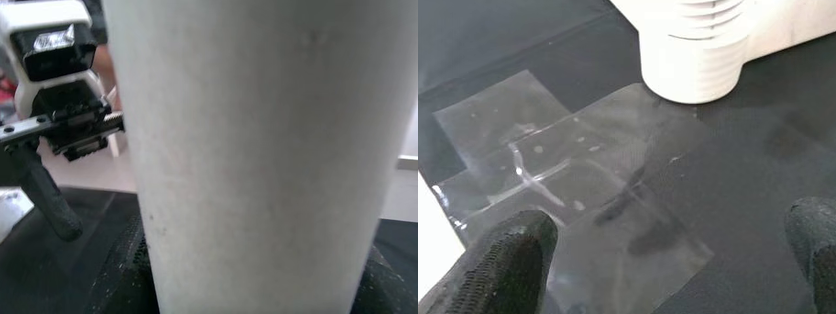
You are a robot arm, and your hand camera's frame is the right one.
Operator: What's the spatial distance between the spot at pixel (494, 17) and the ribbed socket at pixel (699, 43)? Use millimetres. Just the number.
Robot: 203
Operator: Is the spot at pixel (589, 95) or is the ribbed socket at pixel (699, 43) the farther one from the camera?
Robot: spot at pixel (589, 95)
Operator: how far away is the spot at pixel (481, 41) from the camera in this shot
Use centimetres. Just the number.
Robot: 30.4
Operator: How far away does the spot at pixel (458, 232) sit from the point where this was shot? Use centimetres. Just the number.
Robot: 19.8
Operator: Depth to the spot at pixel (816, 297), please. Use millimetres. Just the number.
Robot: 83
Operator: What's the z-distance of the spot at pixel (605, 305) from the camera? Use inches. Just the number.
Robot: 6.5
